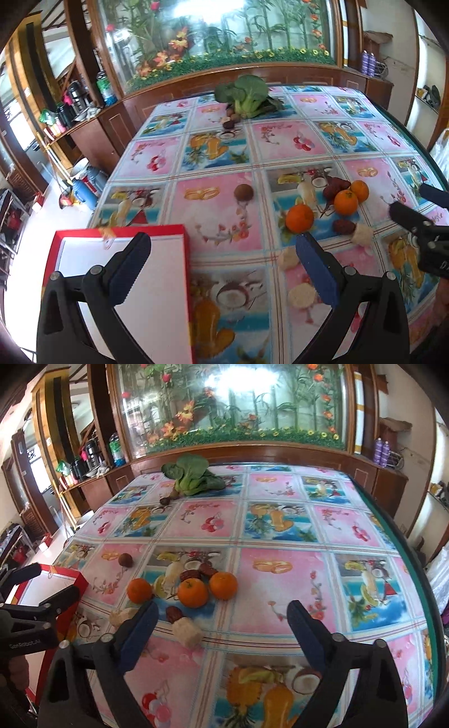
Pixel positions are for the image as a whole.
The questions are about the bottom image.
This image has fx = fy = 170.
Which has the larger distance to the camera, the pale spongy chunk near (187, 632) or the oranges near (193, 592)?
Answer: oranges
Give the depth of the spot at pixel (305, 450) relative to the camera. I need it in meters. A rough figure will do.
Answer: 0.95
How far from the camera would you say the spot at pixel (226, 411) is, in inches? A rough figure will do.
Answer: 36
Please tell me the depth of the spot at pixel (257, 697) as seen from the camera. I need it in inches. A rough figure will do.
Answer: 5
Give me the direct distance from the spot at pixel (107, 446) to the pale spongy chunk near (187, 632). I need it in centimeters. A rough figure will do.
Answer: 169
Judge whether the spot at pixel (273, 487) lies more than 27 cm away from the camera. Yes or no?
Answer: Yes
